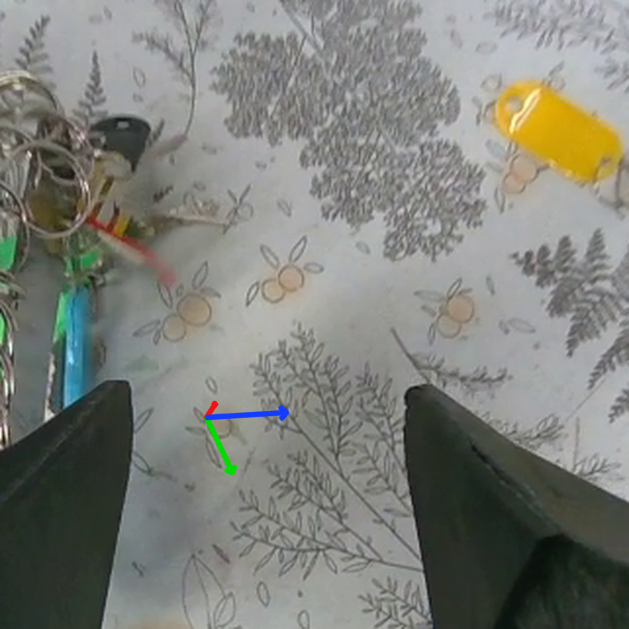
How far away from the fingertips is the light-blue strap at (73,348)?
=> 13.5 cm away.
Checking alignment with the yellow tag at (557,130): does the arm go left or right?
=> I'd say right.
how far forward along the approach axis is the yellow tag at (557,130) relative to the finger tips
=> Estimated 14.4 cm.
